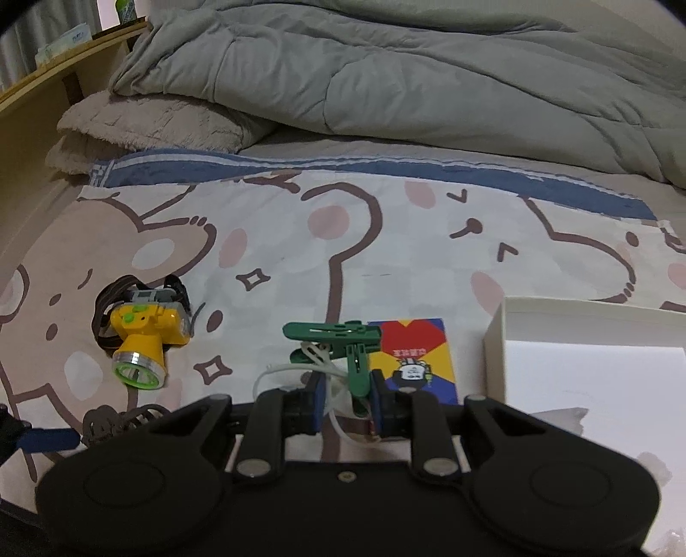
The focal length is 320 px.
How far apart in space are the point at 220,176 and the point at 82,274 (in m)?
0.237

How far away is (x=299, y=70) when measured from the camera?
1.354 feet

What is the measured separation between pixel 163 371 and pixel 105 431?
77 millimetres

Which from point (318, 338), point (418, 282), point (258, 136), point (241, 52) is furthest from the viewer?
point (258, 136)

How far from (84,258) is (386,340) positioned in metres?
0.412

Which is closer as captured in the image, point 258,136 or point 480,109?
point 480,109

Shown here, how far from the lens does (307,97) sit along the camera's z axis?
0.429 metres

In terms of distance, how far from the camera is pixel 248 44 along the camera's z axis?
395 mm

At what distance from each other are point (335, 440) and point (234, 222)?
25.5 centimetres

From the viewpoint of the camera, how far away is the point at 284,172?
360 mm

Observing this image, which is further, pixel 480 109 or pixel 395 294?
pixel 480 109

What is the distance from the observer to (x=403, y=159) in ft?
1.356

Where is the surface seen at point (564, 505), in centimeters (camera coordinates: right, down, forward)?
(3.8, 3.7, 3.7)

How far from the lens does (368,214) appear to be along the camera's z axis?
31.4cm

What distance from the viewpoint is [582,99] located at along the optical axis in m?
0.369

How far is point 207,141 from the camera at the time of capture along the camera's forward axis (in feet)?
1.428

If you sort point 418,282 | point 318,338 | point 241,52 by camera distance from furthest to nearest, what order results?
point 241,52 → point 418,282 → point 318,338

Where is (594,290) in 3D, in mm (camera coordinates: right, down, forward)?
(251, -7, 257)

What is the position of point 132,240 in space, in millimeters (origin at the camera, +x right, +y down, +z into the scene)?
(-284, -74, 342)

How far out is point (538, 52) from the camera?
406 millimetres

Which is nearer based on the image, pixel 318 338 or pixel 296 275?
pixel 318 338

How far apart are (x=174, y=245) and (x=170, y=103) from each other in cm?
29.3

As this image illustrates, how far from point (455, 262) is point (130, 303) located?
297 millimetres
